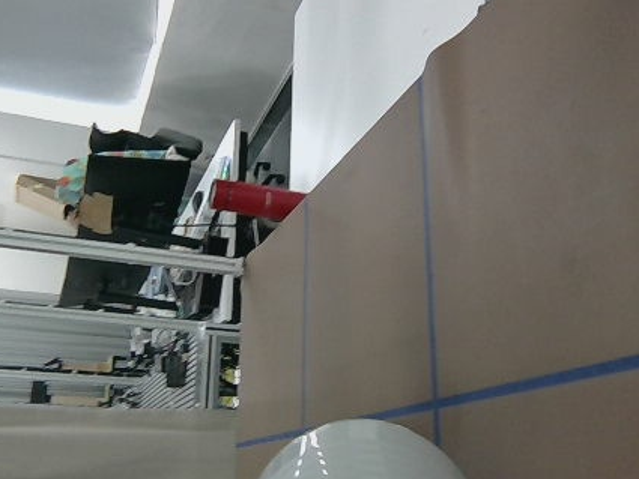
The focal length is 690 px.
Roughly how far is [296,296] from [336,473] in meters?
1.049

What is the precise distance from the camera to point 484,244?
27.32 inches

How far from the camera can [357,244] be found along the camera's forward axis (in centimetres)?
99.2

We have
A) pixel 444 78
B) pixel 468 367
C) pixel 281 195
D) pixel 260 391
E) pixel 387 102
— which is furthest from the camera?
pixel 281 195

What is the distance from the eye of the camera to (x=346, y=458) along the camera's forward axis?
165mm

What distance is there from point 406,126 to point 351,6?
0.649m

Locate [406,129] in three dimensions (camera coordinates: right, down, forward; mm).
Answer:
(111, -140, 890)

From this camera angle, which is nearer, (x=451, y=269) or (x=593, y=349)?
(x=593, y=349)

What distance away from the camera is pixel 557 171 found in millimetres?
606

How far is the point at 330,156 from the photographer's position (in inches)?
56.78

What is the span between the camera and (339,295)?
102.6 centimetres

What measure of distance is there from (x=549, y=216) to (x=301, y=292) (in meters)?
0.633

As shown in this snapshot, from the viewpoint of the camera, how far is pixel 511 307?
639mm

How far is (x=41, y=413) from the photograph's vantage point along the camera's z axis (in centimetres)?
188.2

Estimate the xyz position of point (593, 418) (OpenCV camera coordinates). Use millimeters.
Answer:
(207, 136, 529)

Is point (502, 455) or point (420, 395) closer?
point (502, 455)

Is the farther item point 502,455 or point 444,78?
point 444,78

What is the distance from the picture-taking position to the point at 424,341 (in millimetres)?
779

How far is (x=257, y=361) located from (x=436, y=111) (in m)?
0.724

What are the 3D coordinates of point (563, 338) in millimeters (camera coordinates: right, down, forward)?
(199, 81, 572)

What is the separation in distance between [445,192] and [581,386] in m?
0.292

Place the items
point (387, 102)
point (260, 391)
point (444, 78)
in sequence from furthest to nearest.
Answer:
point (260, 391) → point (387, 102) → point (444, 78)

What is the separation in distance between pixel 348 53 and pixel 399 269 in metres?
0.708
